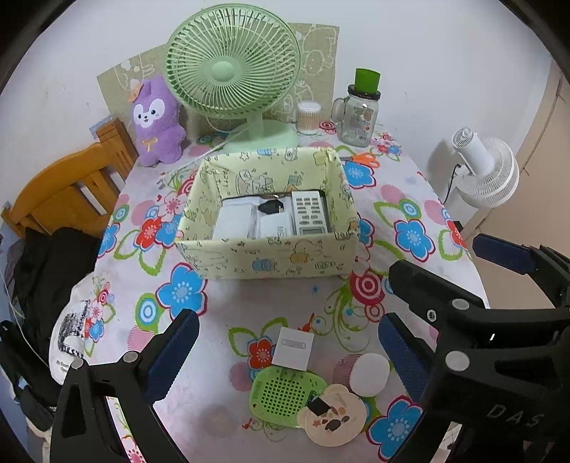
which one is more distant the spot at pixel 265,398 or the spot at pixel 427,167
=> spot at pixel 427,167
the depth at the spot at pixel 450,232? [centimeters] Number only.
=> 32.9
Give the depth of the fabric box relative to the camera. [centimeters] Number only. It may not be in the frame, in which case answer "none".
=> 22.9
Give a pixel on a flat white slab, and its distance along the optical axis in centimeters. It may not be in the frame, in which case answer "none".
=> 233,223, 29.3 centimetres
